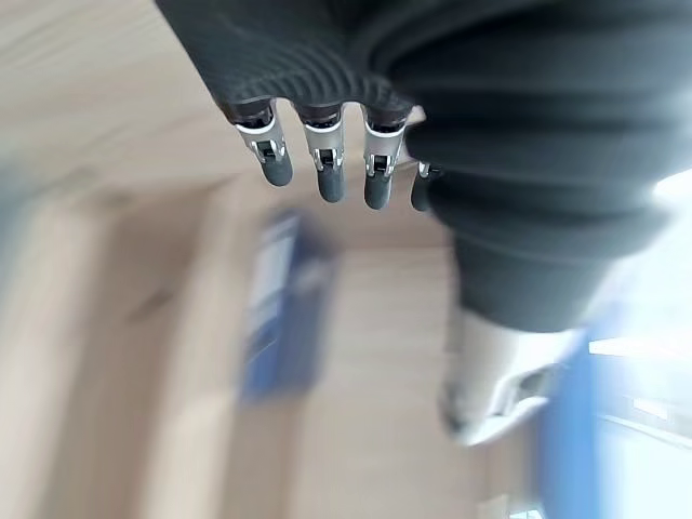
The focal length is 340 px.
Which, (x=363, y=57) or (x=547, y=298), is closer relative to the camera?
(x=363, y=57)

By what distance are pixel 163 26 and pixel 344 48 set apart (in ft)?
1.24

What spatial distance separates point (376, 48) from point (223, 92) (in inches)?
1.62

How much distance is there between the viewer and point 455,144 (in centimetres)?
6.8

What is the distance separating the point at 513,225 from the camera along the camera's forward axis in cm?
8.0

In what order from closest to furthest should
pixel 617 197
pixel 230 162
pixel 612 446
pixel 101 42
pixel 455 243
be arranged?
1. pixel 617 197
2. pixel 455 243
3. pixel 612 446
4. pixel 101 42
5. pixel 230 162

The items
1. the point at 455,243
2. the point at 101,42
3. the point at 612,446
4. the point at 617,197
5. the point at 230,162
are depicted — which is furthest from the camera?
the point at 230,162

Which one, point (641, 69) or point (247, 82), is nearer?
point (641, 69)

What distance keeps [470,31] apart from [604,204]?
0.152 feet

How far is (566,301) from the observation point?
11.0 centimetres

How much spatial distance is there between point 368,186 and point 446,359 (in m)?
0.55

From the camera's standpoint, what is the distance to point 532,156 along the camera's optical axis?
6.2cm

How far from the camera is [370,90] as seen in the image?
0.07 m

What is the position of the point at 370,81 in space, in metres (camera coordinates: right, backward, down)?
(0.003, -0.069, -0.040)

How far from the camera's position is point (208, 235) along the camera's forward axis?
0.45 metres

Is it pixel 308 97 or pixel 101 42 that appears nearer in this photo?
pixel 308 97

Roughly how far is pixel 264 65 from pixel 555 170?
0.197 feet

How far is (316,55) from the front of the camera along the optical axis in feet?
0.21

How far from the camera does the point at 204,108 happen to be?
400 millimetres

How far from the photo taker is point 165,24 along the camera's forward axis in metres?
0.32

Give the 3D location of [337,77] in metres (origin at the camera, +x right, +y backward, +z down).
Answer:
(-0.003, -0.069, -0.041)

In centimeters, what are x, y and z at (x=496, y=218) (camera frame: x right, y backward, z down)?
(3.4, -8.0, -1.4)

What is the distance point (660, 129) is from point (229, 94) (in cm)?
8.5
